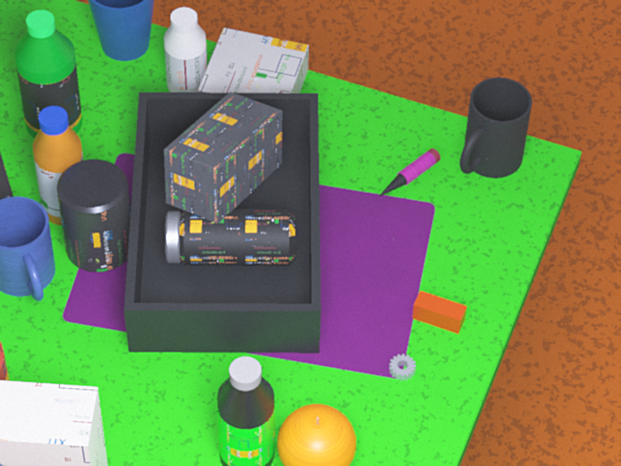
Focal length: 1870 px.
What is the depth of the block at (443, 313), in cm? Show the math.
True span ≈ 5.6 cm
Opposite edges: (413, 303), (464, 320)
Span in pixels = √((464 − 413)² + (320 − 303)²) = 54 px
Distance from the camera = focal length × true span / span in pixels = 1870 × 5.6 / 54 = 193.9 cm
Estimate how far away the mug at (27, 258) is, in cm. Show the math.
True span ≈ 10.5 cm
Opposite edges: (27, 198), (27, 295)
Span in pixels = 295 − 198 = 97 px
Distance from the camera = focal length × true span / span in pixels = 1870 × 10.5 / 97 = 202.4 cm
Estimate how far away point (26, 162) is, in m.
2.114
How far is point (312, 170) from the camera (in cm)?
201.6
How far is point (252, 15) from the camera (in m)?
3.257
